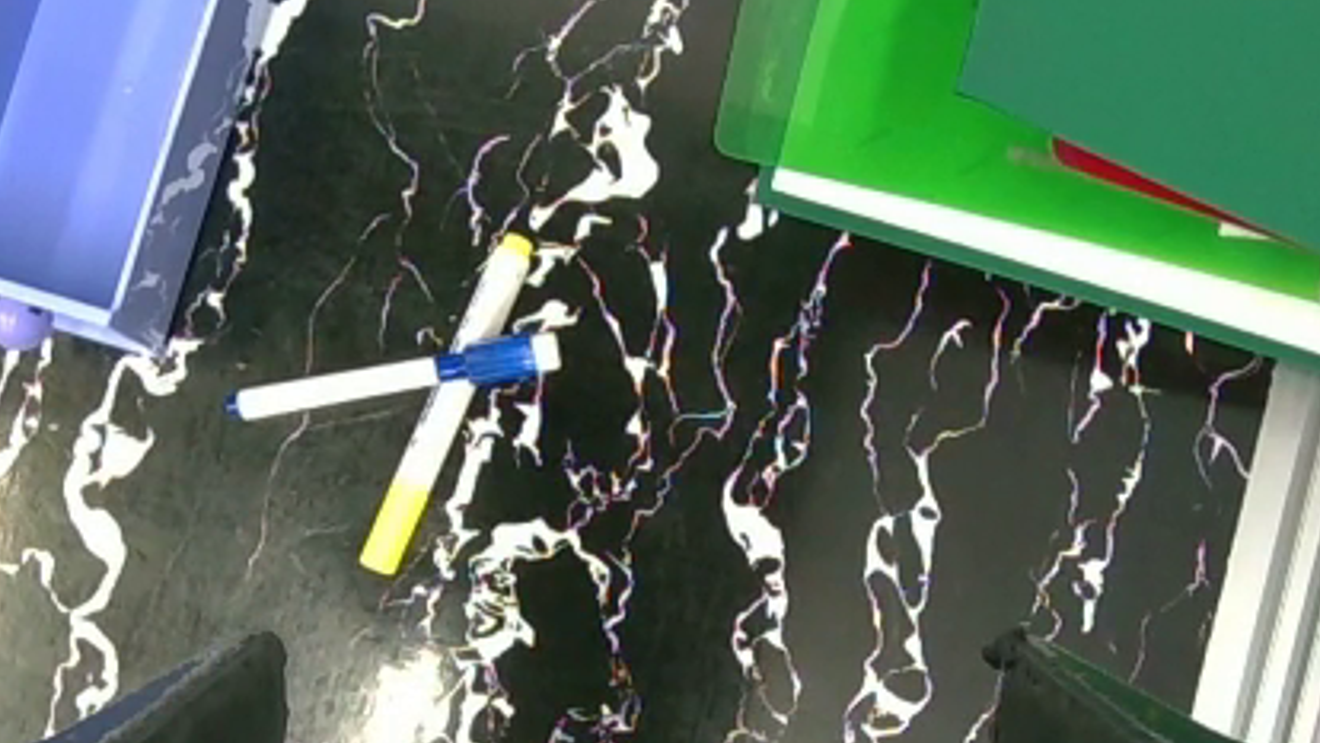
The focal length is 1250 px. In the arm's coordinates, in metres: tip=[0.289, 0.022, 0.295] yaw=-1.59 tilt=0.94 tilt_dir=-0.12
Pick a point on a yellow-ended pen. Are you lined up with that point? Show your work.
Yellow-ended pen: pixel (498, 285)
Spot straight below the gripper: (530, 608)
Error right in the image: about -0.011 m
Error up in the image: about 0.110 m
Image right, in the arm's axes = (cos(yaw), sin(yaw)) = (cos(-1.59), sin(-1.59)) = (-0.019, -1.000)
Image up, in the arm's axes = (-sin(yaw), cos(yaw)) = (1.000, -0.019)
Move = error right * image right + error up * image up = -0.011 * (-0.019, -1.000) + 0.110 * (1.000, -0.019) = (0.110, 0.009) m
New position = tip + move = (0.289, 0.022) + (0.110, 0.009) = (0.399, 0.031) m
Length of the move = sqrt(0.110^2 + 0.009^2) = 0.110 m
Lined up (within 0.02 m)? 0.110 >= 0.02, so no
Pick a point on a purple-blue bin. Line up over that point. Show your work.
Purple-blue bin: pixel (62, 119)
Spot straight below the gripper: (530, 608)
Error right in the image: about -0.155 m
Error up in the image: about 0.163 m
Image right, in the arm's axes = (cos(yaw), sin(yaw)) = (cos(-1.59), sin(-1.59)) = (-0.019, -1.000)
Image up, in the arm's axes = (-sin(yaw), cos(yaw)) = (1.000, -0.019)
Move = error right * image right + error up * image up = -0.155 * (-0.019, -1.000) + 0.163 * (1.000, -0.019) = (0.166, 0.152) m
New position = tip + move = (0.289, 0.022) + (0.166, 0.152) = (0.455, 0.174) m
Length of the move = sqrt(0.166^2 + 0.152^2) = 0.225 m
Lined up before moving (within 0.02 m)? 0.225 >= 0.02, so no
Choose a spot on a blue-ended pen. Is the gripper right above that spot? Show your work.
Blue-ended pen: pixel (514, 358)
Spot straight below the gripper: (530, 608)
Error right in the image: about -0.006 m
Error up in the image: about 0.082 m
Image right, in the arm's axes = (cos(yaw), sin(yaw)) = (cos(-1.59), sin(-1.59)) = (-0.019, -1.000)
Image up, in the arm's axes = (-sin(yaw), cos(yaw)) = (1.000, -0.019)
Move = error right * image right + error up * image up = -0.006 * (-0.019, -1.000) + 0.082 * (1.000, -0.019) = (0.082, 0.004) m
New position = tip + move = (0.289, 0.022) + (0.082, 0.004) = (0.371, 0.026) m
Length of the move = sqrt(0.082^2 + 0.004^2) = 0.082 m
Lined up (within 0.02 m)? 0.082 >= 0.02, so no
